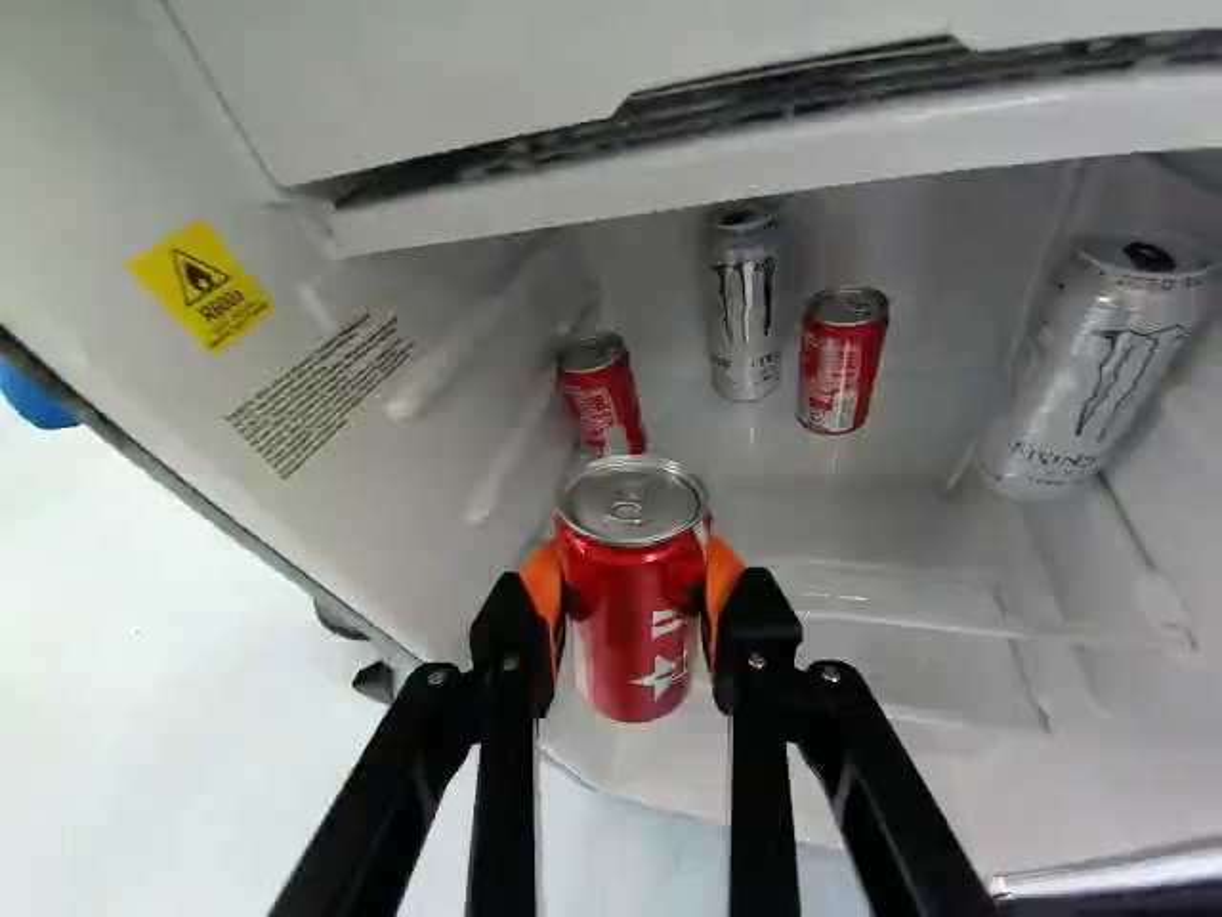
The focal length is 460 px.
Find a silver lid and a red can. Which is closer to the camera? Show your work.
Silver lid: at (631, 501), depth: about 18.0 cm
Red can: at (846, 316), depth: about 32.6 cm
Comparison: 18.0 < 32.6
Answer: silver lid
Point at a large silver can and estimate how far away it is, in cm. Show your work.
Pixel: (739, 319)
Edge pixels: (709, 301), (774, 301)
Span in pixels = 774 - 709 = 65 px
Physical span: about 5.2 cm
Depth = focal length * physical span / span in pixels = 460 * 5.2 / 65 = 36.8 cm
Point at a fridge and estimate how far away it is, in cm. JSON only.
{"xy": [478, 186], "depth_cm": 14.3}
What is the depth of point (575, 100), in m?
0.117
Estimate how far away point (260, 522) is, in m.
0.171
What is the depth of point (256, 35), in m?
0.119
